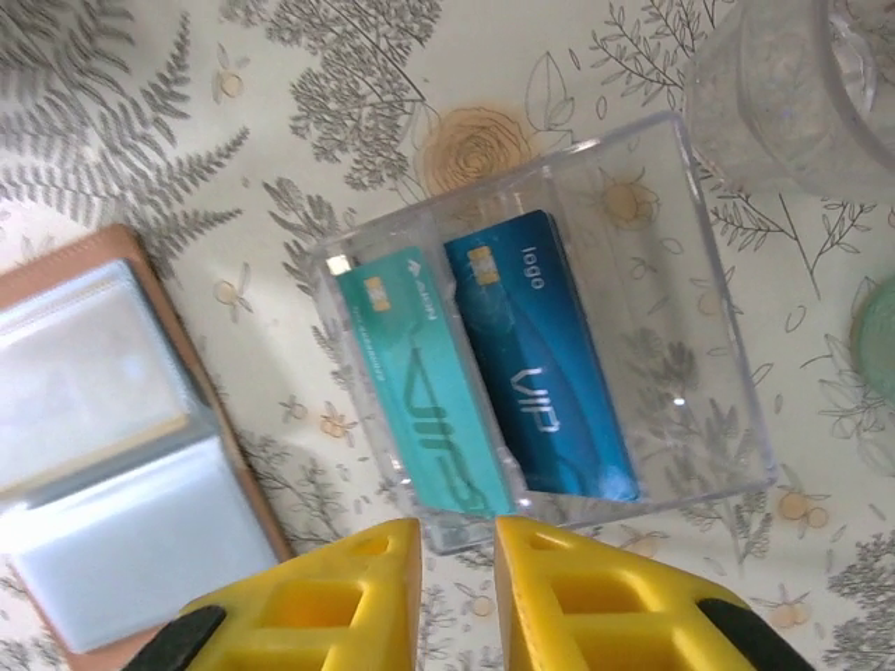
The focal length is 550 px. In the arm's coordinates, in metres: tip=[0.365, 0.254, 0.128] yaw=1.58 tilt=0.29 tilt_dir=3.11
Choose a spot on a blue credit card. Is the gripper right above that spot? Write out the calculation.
Blue credit card: at (518, 297)
Going straight down, the gripper lands at: (452, 416)
Offset right in the picture ≈ 0.019 m
Offset up in the picture ≈ 0.037 m
Picture right, in the arm's axes = (cos(yaw), sin(yaw)) = (cos(1.58), sin(1.58)) = (-0.009, 1.000)
Picture up, in the arm's axes = (-sin(yaw), cos(yaw)) = (-1.000, -0.009)
Move = offset right × picture right + offset up × picture up = 0.019 × (-0.009, 1.000) + 0.037 × (-1.000, -0.009) = (-0.037, 0.019) m
Target = tip + move = (0.365, 0.254) + (-0.037, 0.019) = (0.328, 0.273) m
Length of the move = √((-0.037)² + 0.019²) = 0.042 m
Lined up (within 0.02 m)? 0.042 ≥ 0.02, so no
